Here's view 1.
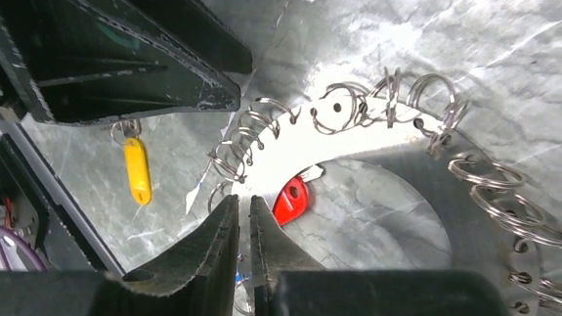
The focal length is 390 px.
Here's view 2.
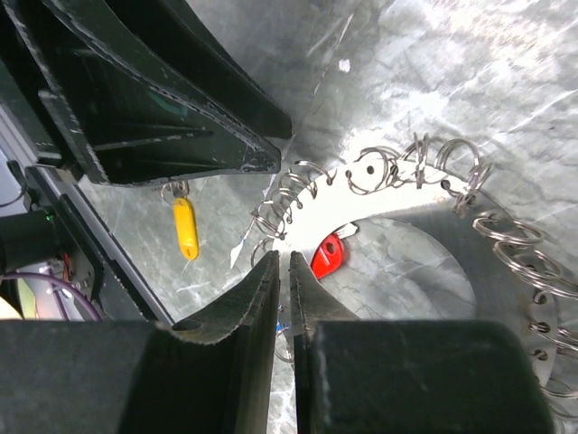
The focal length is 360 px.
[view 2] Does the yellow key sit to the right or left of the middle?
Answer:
left
